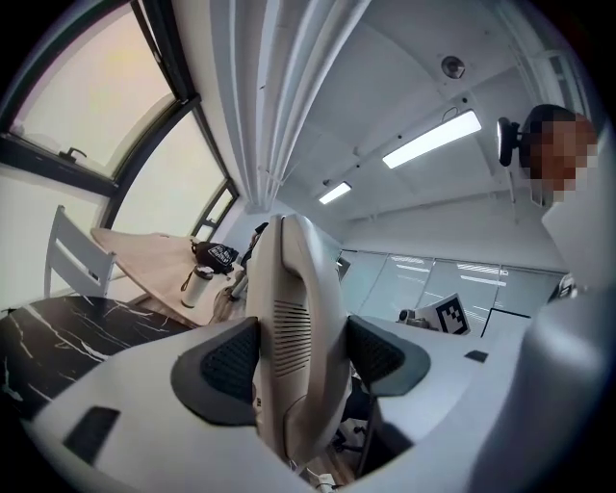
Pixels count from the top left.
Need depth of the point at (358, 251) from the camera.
approximately 13.5 feet
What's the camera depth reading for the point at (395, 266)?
approximately 9.0 feet
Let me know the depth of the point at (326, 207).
approximately 15.5 feet
